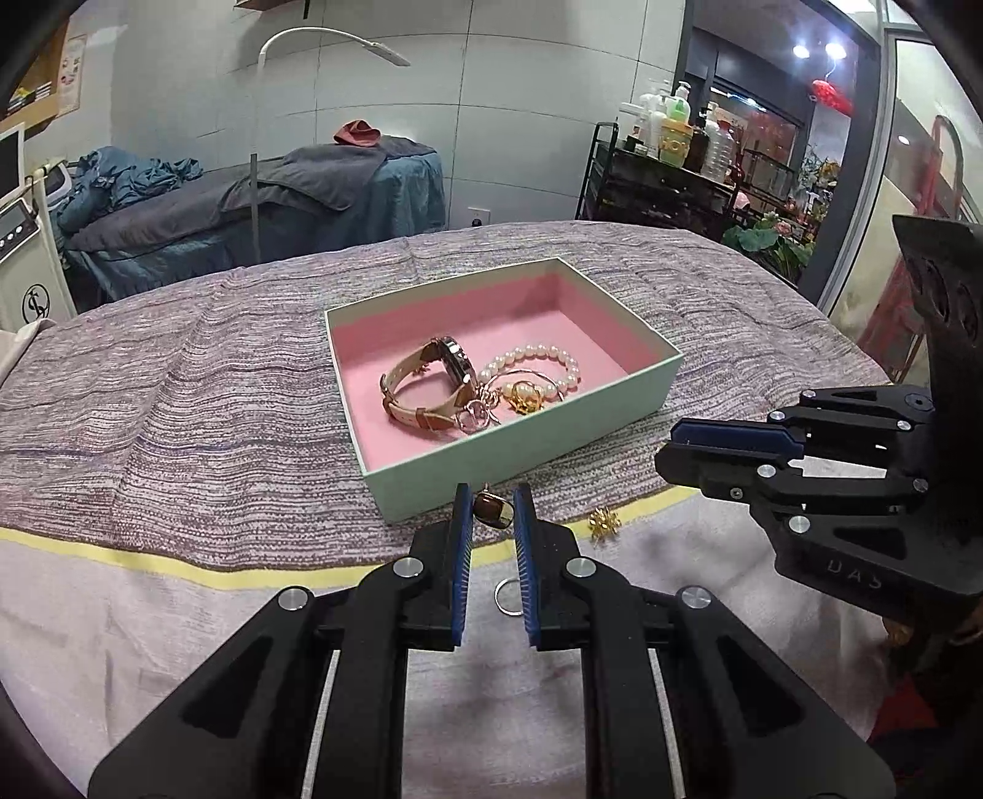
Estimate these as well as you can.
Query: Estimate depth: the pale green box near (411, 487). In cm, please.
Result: It's roughly 17.0 cm from the lens.
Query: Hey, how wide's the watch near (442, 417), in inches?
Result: Maybe 2.2 in.
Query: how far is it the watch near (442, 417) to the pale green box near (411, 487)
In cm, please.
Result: That's roughly 5.8 cm.
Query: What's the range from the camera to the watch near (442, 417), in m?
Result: That's 0.219 m.
